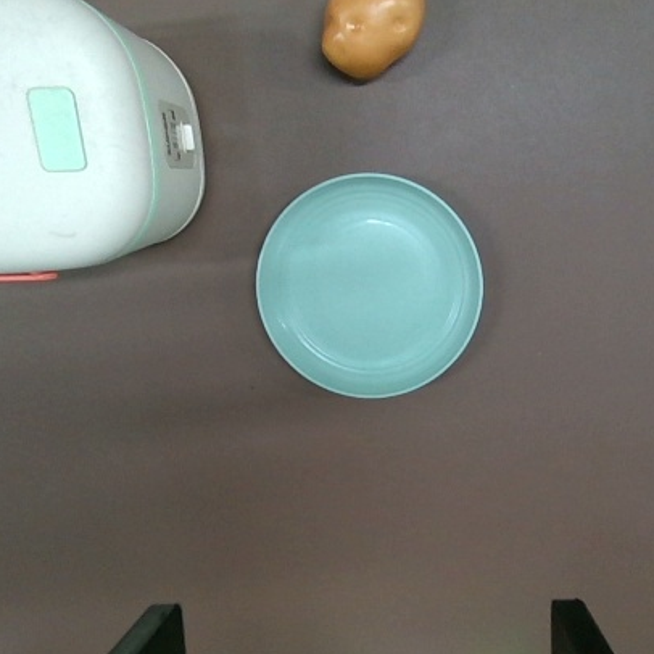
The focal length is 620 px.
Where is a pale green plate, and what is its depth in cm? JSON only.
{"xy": [368, 276], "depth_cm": 55.7}
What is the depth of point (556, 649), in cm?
13.2
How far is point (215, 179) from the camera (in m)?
0.534
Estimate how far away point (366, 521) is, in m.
0.636
